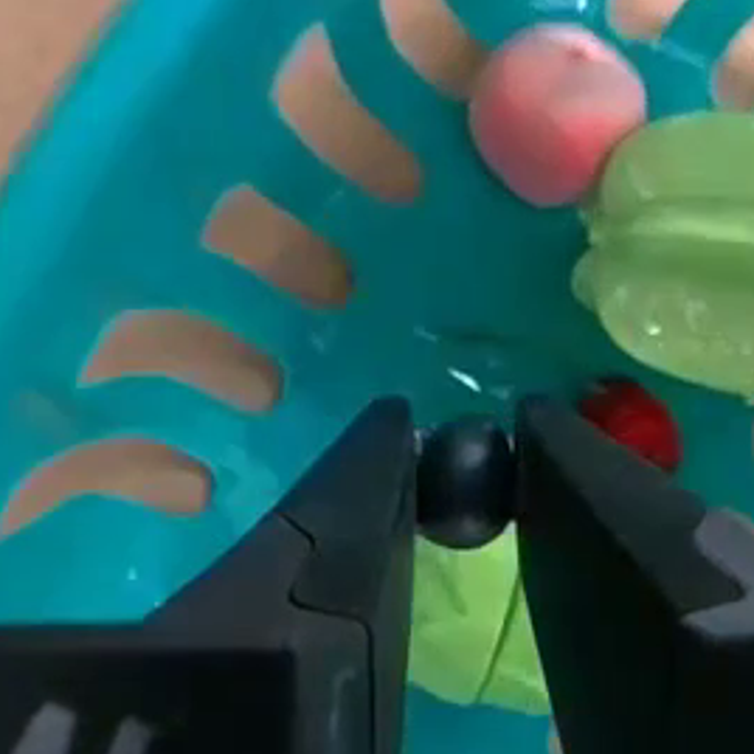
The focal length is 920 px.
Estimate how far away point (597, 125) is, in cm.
16.9
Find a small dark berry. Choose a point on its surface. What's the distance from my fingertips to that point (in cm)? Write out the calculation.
Where the fingertips would meet: pixel (475, 432), depth ≈ 10.9 cm
Small dark berry: pixel (459, 471), depth ≈ 10.1 cm
Ahead = object depth − fingertip depth = 10.1 − 10.9 = -0.8 cm
Right of the fingertips ≈ -0.2 cm
Down from the fingertips ≈ 0.3 cm
Total distance = √(ahead² + right² + down²) = √((-0.8)² + (-0.2)² + 0.3²) = 0.9 cm
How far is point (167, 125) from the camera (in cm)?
10.5
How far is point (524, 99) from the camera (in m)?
0.172
